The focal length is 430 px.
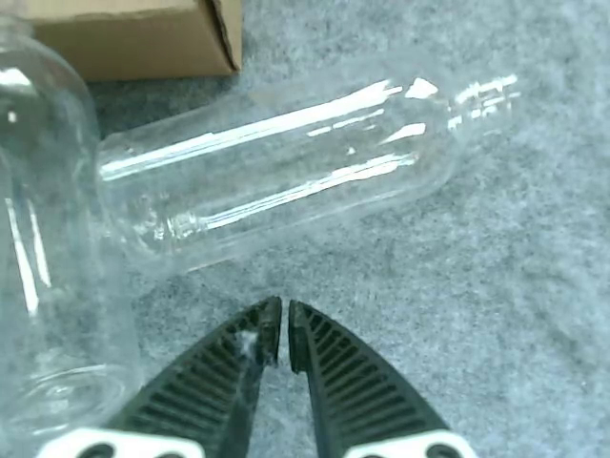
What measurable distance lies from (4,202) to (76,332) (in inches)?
2.04

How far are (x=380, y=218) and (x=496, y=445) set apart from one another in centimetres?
7.6

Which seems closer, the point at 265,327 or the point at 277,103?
the point at 265,327

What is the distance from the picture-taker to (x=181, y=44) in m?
0.12

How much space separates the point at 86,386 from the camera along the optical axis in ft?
0.44

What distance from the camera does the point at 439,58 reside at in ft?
0.47

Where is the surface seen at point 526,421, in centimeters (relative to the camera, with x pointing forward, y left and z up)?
(12.9, -6.3, -5.7)

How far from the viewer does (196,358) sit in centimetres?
9.9

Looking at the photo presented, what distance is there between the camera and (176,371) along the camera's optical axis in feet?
0.31

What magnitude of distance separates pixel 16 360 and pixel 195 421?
9.2cm

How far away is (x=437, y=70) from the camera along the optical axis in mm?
144

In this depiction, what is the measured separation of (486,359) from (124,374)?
112 mm

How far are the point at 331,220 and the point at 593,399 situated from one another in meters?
0.10

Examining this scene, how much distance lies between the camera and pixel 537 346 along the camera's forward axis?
13.1 centimetres

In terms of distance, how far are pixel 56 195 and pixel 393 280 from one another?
11.5 cm

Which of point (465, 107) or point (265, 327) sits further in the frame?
point (465, 107)

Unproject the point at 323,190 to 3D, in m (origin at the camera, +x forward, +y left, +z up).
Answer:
(0.141, -0.003, 0.013)

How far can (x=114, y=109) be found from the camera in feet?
0.48

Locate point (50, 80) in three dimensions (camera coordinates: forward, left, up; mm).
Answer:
(112, 69, 39)

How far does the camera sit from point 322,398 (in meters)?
0.09
